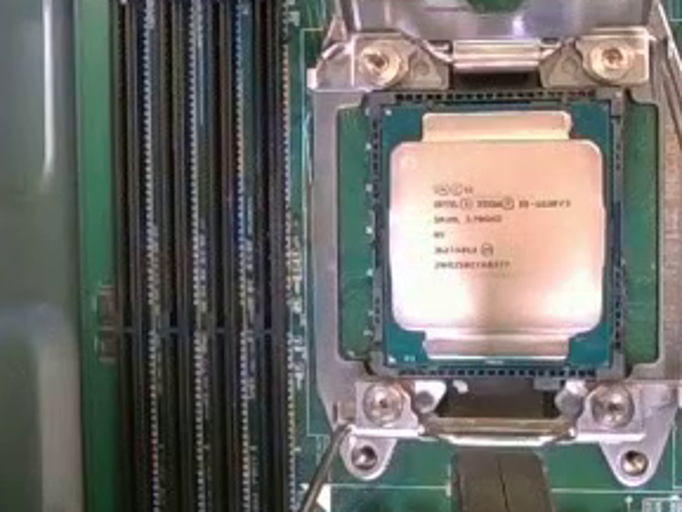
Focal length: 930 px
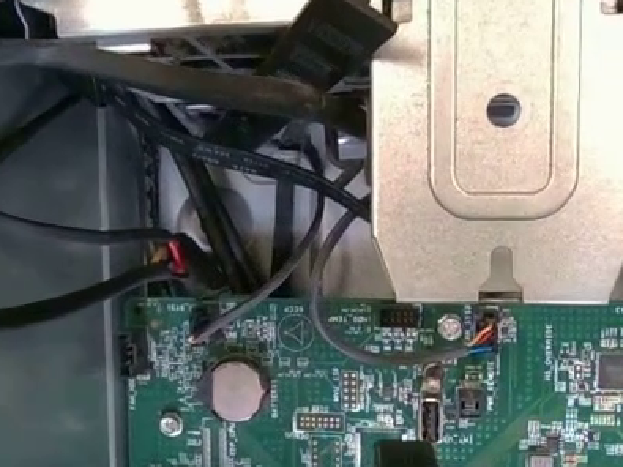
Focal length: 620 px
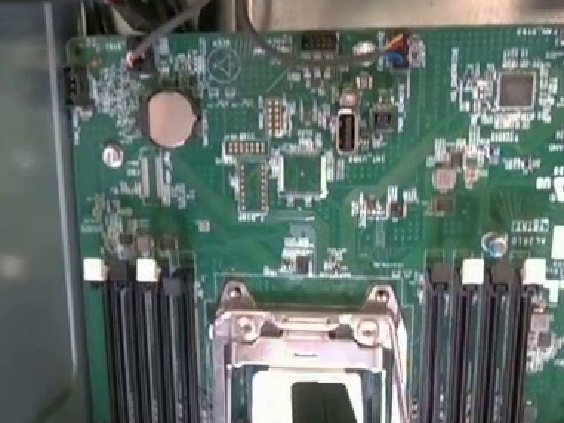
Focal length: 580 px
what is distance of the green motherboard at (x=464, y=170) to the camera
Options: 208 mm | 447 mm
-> 208 mm
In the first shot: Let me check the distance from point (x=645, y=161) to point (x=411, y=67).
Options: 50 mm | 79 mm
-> 50 mm
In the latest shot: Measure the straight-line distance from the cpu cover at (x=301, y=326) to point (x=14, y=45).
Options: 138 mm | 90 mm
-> 138 mm
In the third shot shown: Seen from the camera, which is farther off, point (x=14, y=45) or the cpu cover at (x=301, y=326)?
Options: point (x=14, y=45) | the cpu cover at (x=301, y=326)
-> the cpu cover at (x=301, y=326)
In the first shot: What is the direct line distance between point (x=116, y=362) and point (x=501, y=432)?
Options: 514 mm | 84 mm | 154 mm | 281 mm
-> 84 mm
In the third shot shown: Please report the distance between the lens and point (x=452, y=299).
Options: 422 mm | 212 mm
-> 212 mm
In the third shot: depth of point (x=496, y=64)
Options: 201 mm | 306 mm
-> 201 mm
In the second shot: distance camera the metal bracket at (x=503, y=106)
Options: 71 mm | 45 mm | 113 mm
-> 113 mm
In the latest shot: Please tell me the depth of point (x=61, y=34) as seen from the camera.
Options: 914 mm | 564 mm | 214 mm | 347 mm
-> 214 mm
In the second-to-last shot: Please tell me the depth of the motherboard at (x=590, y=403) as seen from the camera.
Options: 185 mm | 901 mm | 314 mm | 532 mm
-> 185 mm
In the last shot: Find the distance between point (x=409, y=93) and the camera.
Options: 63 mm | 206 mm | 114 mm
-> 206 mm
